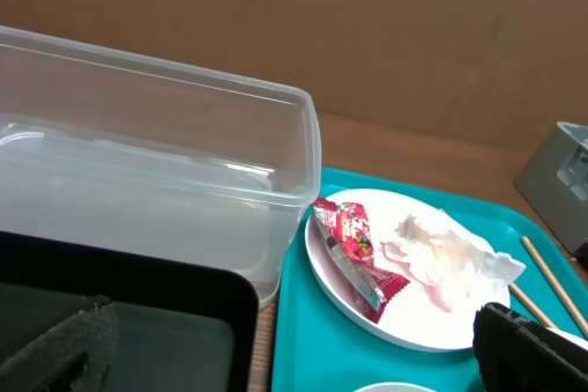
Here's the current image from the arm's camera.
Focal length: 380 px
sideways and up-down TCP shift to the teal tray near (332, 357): 24 mm right; 152 mm down
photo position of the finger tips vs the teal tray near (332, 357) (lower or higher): higher
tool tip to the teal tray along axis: 112 mm
